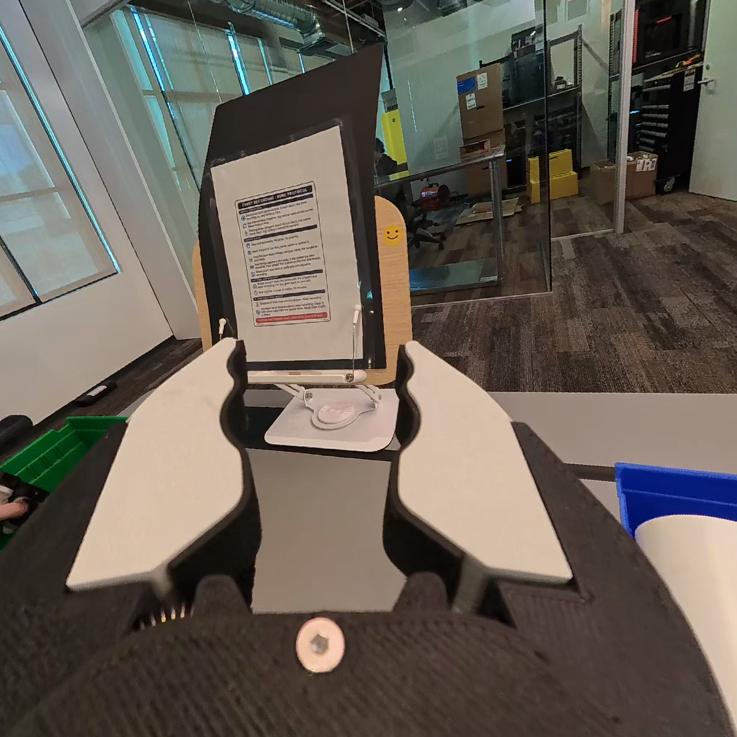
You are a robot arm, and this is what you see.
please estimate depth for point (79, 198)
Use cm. roughly 293.3 centimeters
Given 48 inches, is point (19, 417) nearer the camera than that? yes
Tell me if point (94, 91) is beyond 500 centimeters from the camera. no
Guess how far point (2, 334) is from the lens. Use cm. roughly 238.3 centimeters
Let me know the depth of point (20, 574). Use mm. roughly 57 millimeters
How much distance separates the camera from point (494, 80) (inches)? roughly 194.9 inches
